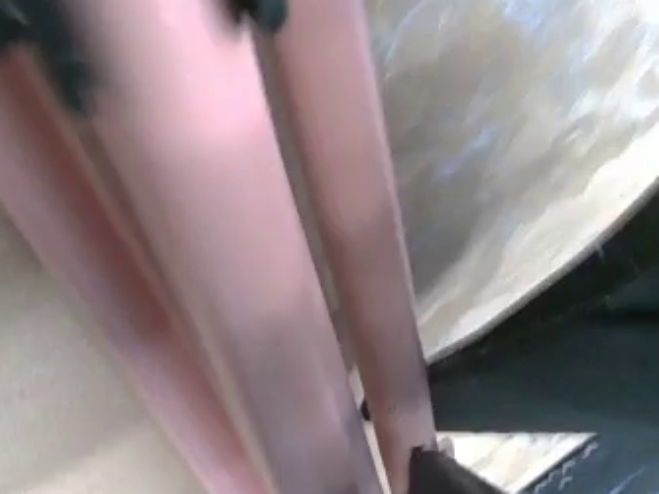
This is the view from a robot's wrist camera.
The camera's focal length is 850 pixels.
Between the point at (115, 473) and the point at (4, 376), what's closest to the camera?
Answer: It looks like the point at (4, 376) is nearer.
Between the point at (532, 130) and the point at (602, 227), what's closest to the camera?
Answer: It looks like the point at (532, 130) is nearer.
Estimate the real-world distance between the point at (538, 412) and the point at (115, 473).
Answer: It comes to 3.8 inches.
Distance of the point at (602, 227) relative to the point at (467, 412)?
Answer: Around 3.6 inches, point to point.
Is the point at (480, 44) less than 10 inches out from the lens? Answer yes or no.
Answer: Yes
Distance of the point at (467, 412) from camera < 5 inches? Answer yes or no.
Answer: No
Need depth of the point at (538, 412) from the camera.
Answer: 7.8 inches from the camera.
